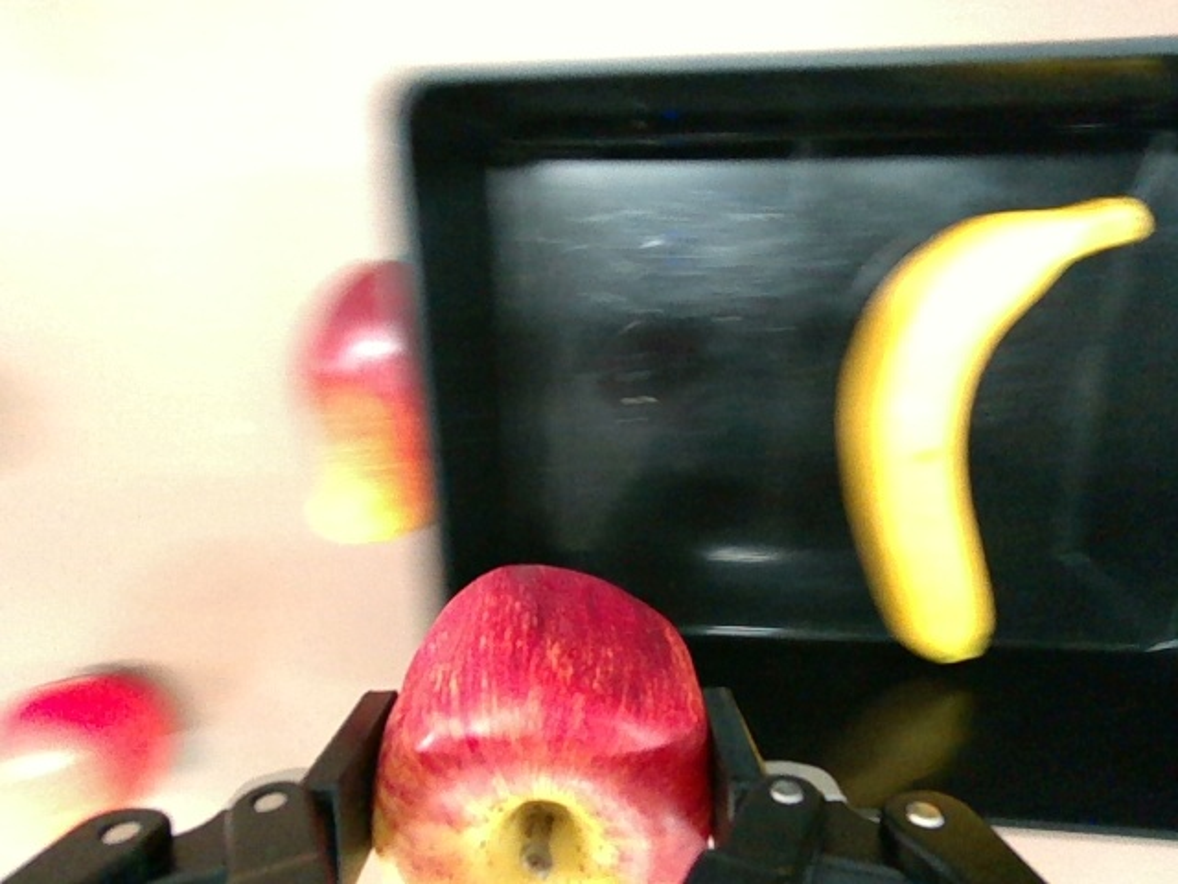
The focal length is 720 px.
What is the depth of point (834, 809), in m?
0.11
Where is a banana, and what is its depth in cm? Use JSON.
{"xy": [926, 336], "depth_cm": 25.4}
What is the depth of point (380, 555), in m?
0.35
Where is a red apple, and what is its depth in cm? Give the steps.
Pixel: (545, 746)
Edge pixels: (389, 724), (705, 724)
Span in pixels = 705 - 389 = 316 px
True span ~ 5.8 cm
Depth = focal length * true span / span in pixels = 720 * 5.8 / 316 = 13.2 cm
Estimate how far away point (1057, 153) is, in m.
0.26
